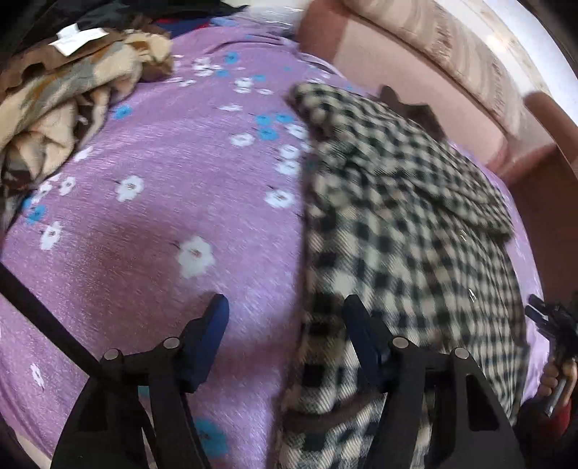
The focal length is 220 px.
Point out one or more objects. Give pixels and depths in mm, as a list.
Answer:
- headboard (408,83): 402 mm
- checked coat (408,231): 204 mm
- purple sheet (163,202): 143 mm

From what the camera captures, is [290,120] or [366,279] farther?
[290,120]

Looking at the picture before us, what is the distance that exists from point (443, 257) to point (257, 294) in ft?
0.652

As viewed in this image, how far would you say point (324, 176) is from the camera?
0.187 m

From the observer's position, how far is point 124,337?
9.5cm

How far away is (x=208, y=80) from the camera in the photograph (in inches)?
9.26

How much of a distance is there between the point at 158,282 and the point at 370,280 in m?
0.140

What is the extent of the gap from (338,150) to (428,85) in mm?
500

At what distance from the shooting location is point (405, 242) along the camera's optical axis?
0.193m

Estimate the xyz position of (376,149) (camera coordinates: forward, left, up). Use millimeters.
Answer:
(217, -98, 101)

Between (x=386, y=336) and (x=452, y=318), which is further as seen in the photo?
(x=452, y=318)

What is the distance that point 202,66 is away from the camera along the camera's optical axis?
9.83 inches

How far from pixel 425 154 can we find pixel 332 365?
0.275m

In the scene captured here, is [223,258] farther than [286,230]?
No

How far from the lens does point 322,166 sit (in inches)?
7.53

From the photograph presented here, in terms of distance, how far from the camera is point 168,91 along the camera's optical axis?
8.03 inches

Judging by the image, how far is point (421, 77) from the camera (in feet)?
1.244

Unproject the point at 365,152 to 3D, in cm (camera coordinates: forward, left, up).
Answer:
(20.7, -8.0, 9.2)
